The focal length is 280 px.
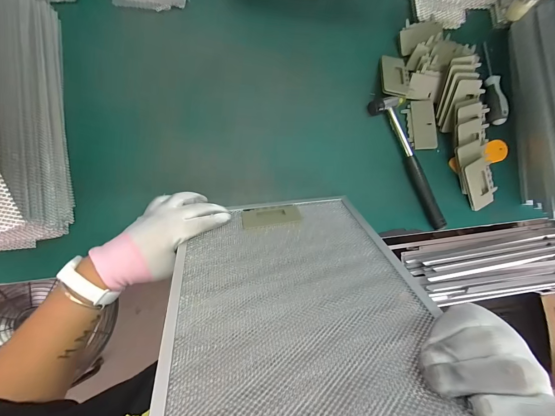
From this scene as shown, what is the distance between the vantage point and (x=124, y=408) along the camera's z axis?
23.4 centimetres

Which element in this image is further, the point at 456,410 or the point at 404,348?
the point at 404,348

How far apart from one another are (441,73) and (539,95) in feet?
0.48

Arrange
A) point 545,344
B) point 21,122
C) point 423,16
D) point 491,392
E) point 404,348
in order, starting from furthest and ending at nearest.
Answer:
1. point 545,344
2. point 423,16
3. point 21,122
4. point 404,348
5. point 491,392

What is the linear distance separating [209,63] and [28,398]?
1.531 feet

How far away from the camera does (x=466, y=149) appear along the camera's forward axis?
0.46 meters

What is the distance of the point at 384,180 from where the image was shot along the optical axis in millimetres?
477

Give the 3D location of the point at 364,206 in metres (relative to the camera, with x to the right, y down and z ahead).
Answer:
(0.149, -0.002, 0.474)

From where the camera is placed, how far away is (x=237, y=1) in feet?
1.50

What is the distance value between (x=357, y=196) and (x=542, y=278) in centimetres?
65.2

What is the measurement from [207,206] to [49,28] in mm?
362

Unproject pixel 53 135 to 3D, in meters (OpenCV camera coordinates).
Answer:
(-0.319, -0.104, 0.395)

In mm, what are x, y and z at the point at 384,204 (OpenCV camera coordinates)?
(185, -6, 478)

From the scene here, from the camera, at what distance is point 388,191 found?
480 mm

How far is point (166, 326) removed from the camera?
0.26m

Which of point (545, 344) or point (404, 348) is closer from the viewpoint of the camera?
point (404, 348)

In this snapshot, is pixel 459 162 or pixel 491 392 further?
pixel 459 162

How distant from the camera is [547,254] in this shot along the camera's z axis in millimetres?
693

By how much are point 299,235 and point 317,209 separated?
7.0cm

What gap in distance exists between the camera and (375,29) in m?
0.48

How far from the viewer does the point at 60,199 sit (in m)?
0.38

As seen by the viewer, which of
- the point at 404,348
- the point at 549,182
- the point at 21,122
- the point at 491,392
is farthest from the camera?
the point at 549,182

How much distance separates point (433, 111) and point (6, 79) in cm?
61.3
